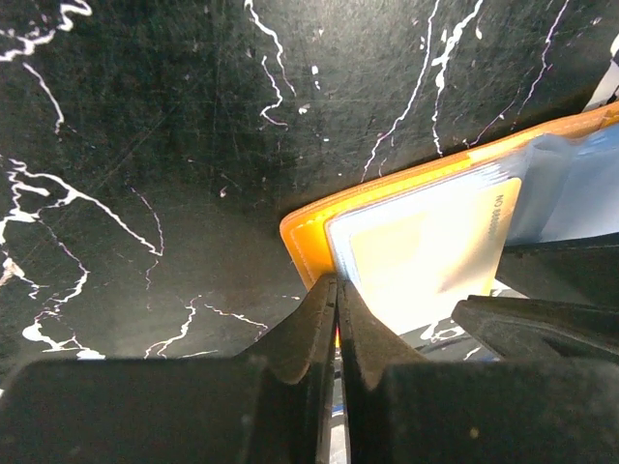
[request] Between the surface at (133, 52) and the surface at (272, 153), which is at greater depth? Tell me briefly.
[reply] the surface at (272, 153)
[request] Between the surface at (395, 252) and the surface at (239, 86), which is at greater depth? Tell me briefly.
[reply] It would be the surface at (395, 252).
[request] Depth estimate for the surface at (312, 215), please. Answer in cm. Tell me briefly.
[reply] The camera is 11.6 centimetres from the surface at (312, 215).
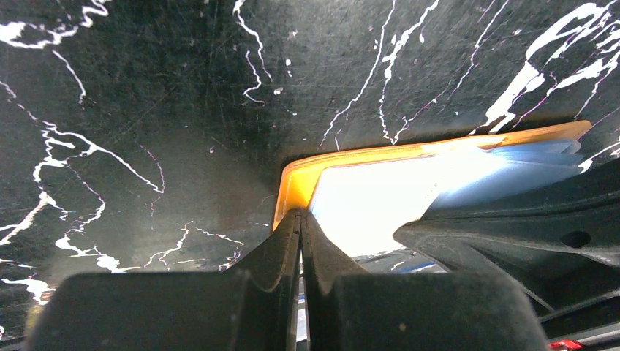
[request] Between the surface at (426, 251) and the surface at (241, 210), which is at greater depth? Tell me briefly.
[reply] the surface at (426, 251)
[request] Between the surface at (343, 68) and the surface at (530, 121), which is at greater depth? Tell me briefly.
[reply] It would be the surface at (530, 121).
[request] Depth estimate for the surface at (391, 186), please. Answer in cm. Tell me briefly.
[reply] The camera is 14.3 centimetres from the surface at (391, 186).
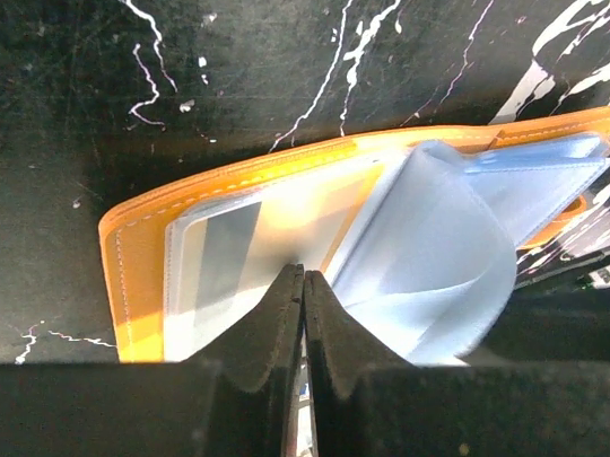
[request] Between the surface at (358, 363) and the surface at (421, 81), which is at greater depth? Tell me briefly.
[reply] the surface at (421, 81)
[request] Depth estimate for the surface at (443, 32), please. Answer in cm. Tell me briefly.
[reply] The camera is 9.5 centimetres from the surface at (443, 32).
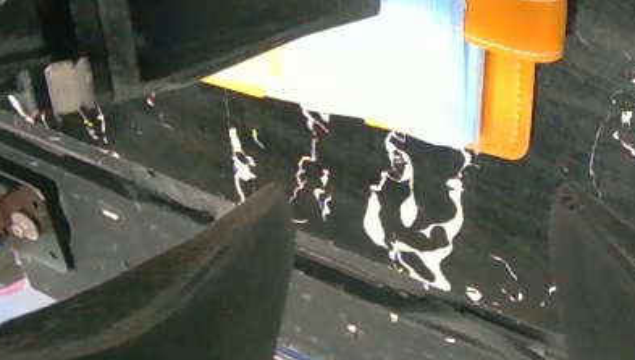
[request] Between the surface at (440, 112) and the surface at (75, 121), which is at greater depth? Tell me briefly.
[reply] the surface at (75, 121)
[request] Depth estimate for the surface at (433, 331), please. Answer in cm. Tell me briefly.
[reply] The camera is 30.7 centimetres from the surface at (433, 331).
